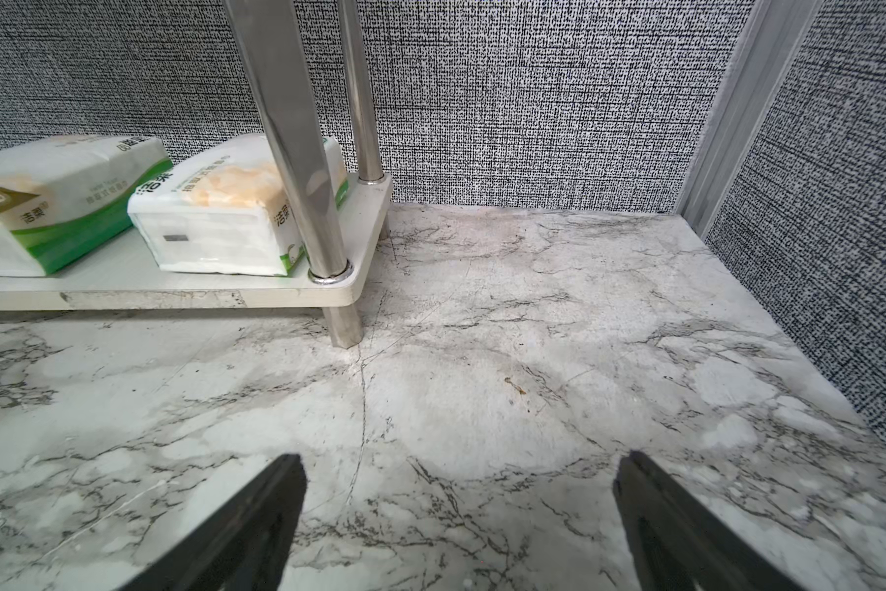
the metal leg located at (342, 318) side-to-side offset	9.0 cm left
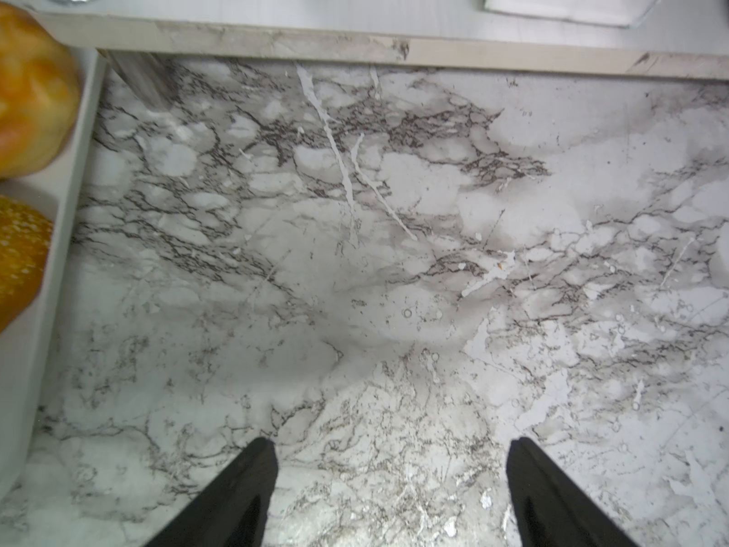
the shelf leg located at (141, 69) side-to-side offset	13.3 cm left
